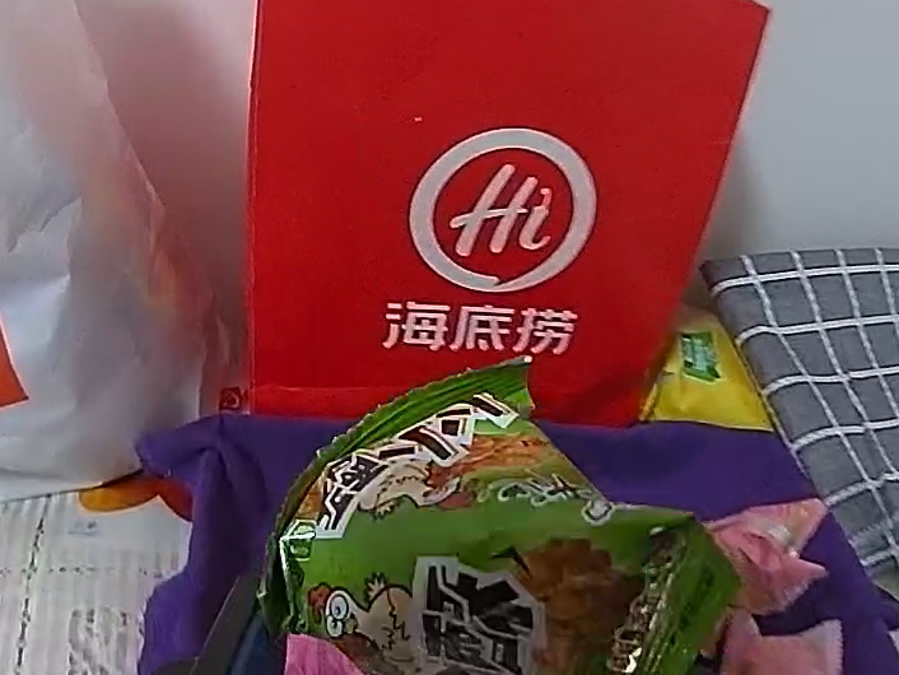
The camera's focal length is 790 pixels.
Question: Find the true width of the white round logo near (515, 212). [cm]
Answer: 8.7

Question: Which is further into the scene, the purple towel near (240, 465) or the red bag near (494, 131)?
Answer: purple towel

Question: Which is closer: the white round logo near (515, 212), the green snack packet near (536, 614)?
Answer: green snack packet

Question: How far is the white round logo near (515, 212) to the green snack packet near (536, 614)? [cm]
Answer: 28.2

